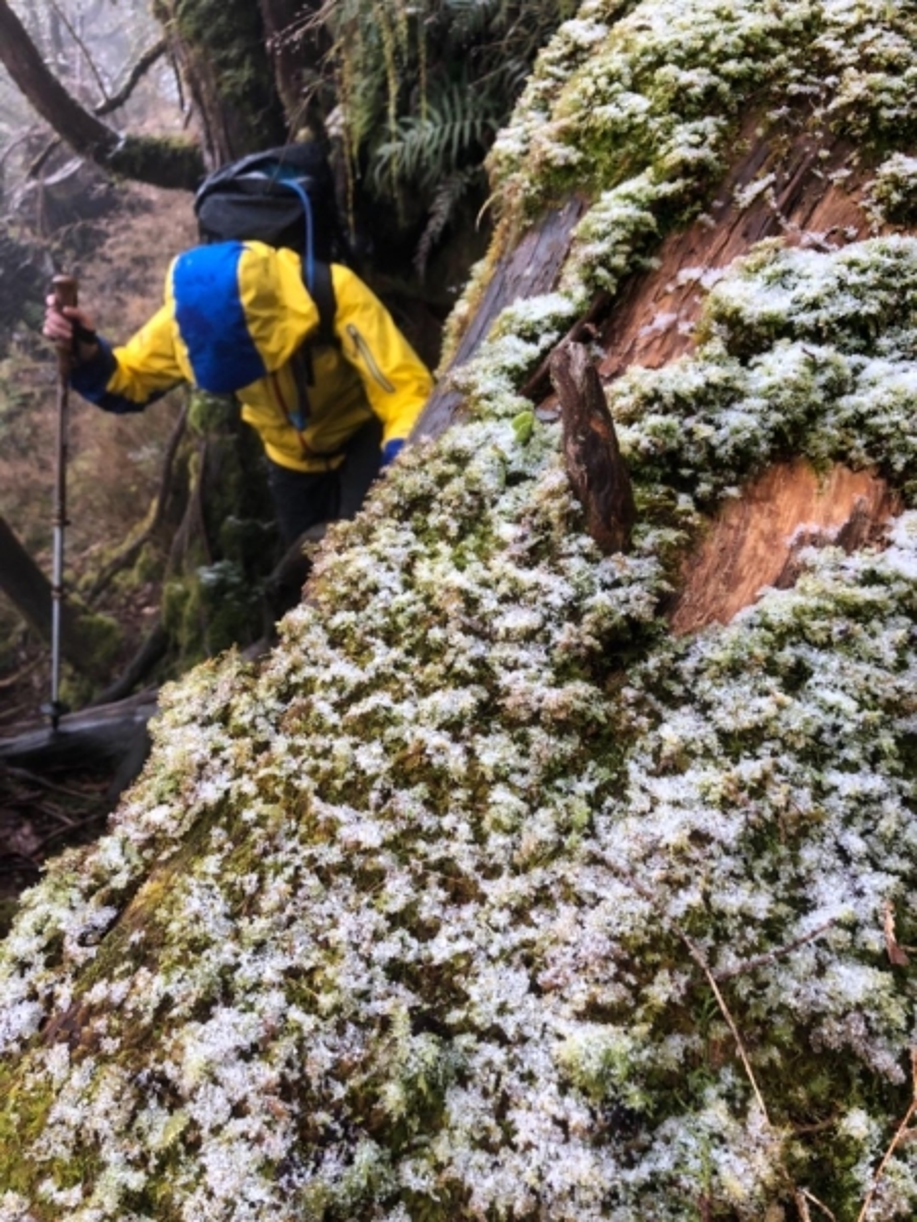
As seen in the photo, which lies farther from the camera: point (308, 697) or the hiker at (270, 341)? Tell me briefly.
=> The hiker at (270, 341).
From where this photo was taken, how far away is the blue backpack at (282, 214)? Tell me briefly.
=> Maybe 2.16 m.
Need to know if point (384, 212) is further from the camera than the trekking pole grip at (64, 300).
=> Yes
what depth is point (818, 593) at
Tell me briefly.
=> Maybe 1.00 m.
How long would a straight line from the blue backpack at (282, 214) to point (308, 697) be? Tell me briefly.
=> I'd say 1.53 m.
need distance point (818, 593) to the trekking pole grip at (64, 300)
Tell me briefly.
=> It comes to 2.06 m.
